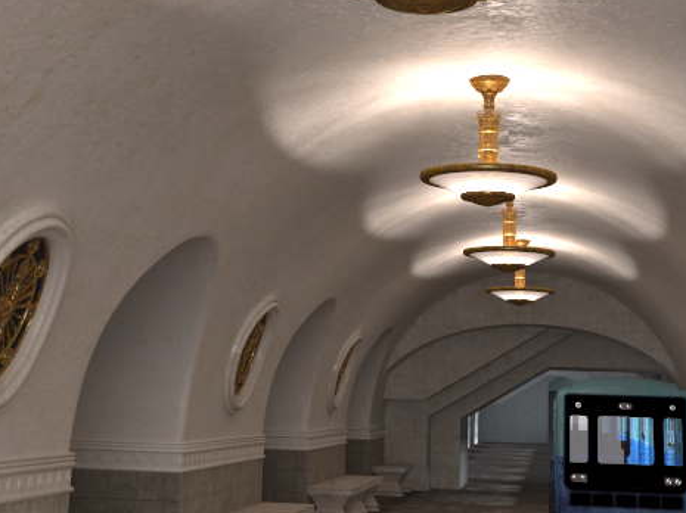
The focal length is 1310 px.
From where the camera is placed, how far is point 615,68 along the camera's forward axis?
28.7ft

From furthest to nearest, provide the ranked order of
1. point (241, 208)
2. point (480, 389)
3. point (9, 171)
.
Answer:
point (480, 389) > point (241, 208) > point (9, 171)

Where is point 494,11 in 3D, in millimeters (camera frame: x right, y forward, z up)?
(936, 7952, 1512)

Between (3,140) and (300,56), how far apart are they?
7.67 ft

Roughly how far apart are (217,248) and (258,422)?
4.27 metres

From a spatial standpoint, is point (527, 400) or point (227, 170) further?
point (527, 400)

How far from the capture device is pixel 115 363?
11700 millimetres

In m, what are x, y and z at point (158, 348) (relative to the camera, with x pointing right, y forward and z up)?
(-1.61, 11.60, -0.80)

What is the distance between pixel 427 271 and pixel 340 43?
1185cm

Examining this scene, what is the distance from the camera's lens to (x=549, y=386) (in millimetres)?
61795

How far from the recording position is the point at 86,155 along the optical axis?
290 inches

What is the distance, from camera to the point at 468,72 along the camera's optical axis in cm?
946

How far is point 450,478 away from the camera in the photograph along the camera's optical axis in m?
26.0

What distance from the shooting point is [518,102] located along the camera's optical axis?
10.4 meters

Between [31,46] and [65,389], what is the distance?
3.27 meters

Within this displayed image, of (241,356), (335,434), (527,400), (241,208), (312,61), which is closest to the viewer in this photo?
(312,61)

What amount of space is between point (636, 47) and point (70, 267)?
149 inches

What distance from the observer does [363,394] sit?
23403mm

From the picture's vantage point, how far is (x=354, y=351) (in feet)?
64.0

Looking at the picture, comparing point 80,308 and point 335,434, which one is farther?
point 335,434

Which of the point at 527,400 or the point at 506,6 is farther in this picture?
the point at 527,400

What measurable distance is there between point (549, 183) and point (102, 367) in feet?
14.7

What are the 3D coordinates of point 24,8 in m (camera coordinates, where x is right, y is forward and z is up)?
(-1.39, 5.68, 1.09)
